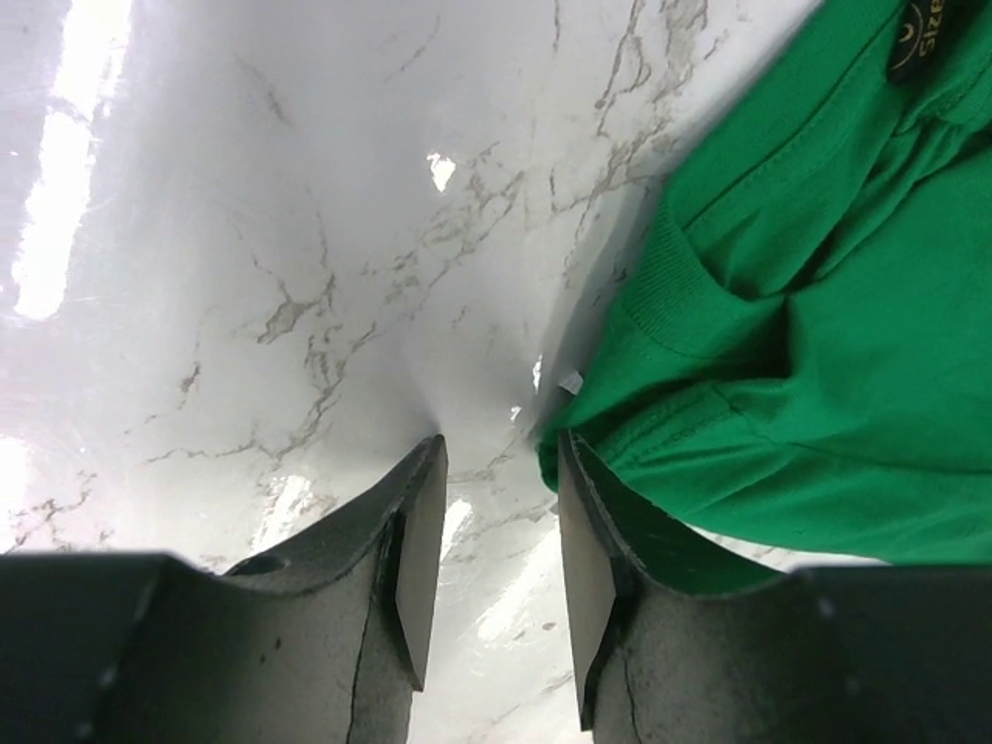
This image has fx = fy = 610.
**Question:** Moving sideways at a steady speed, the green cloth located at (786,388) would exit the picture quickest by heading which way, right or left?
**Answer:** right

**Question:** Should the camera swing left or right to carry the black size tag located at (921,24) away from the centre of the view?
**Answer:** left

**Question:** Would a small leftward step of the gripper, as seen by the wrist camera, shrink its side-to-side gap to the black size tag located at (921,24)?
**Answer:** no

